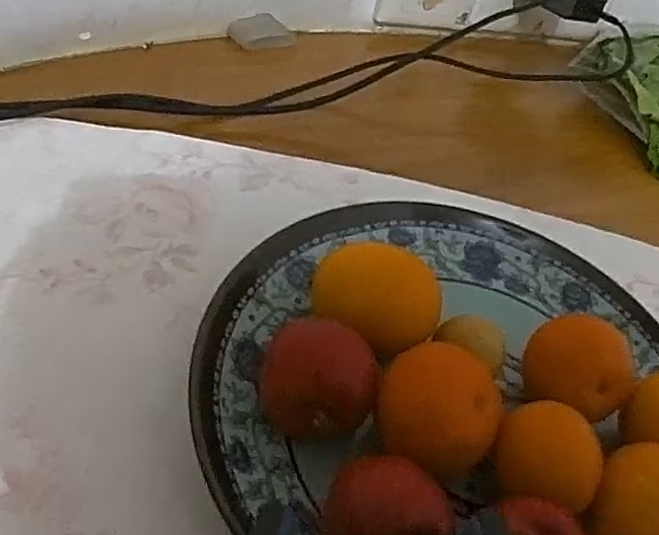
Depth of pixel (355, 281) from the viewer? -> 17.5 centimetres
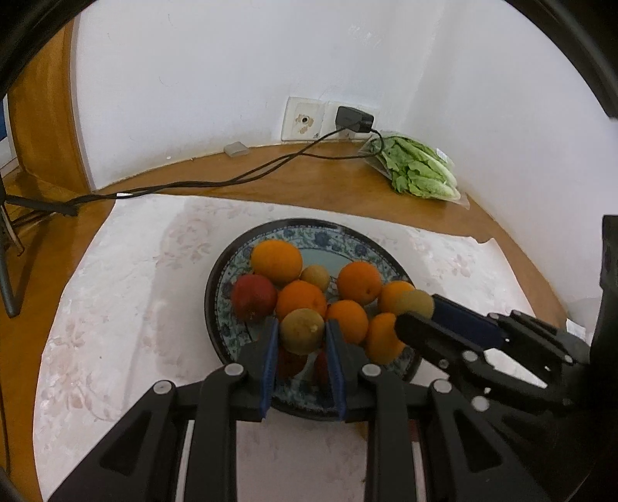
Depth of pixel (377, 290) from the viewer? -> 17.6 centimetres
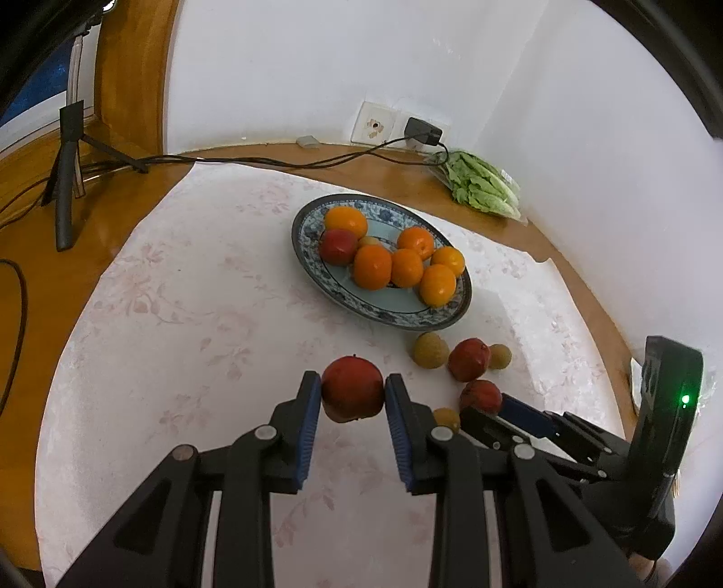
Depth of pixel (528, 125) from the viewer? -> 48.1 centimetres
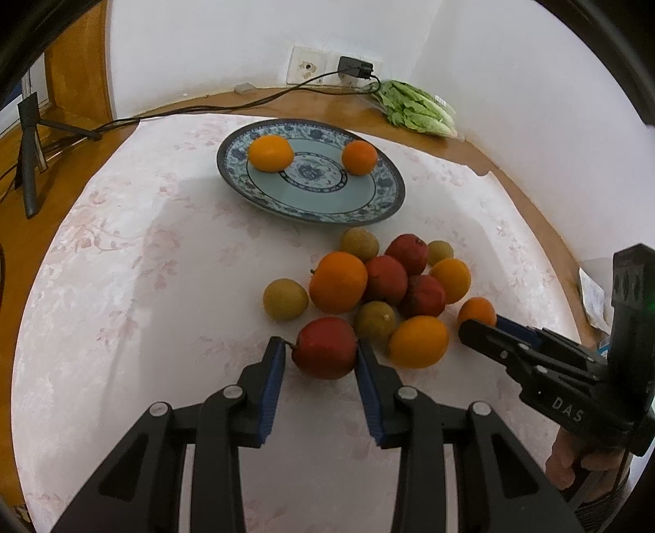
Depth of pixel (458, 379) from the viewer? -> 14.8 centimetres
